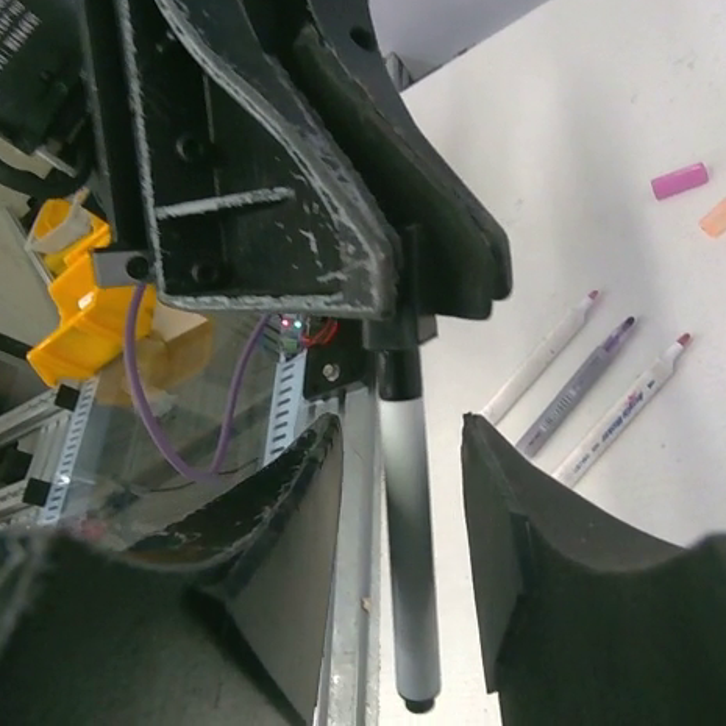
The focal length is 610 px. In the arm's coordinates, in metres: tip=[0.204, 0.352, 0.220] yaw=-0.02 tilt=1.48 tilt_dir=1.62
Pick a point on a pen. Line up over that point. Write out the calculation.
Pen: at (590, 370)
Where the gripper would land: (651, 580)
Error right in the picture ≈ -0.006 m
Error up in the picture ≈ 0.114 m
Picture right, in the arm's axes = (cos(yaw), sin(yaw)) = (cos(-0.02), sin(-0.02)) = (1.000, -0.020)
Picture up, in the arm's axes = (-sin(yaw), cos(yaw)) = (0.020, 1.000)
Move = error right × picture right + error up × picture up = -0.006 × (1.000, -0.020) + 0.114 × (0.020, 1.000) = (-0.004, 0.114) m
New position = tip + move = (0.204, 0.352) + (-0.004, 0.114) = (0.200, 0.466) m
Distance to move = √((-0.004)² + 0.114²) = 0.114 m
Lined up before the move (within 0.02 m)? 0.114 ≥ 0.02, so no
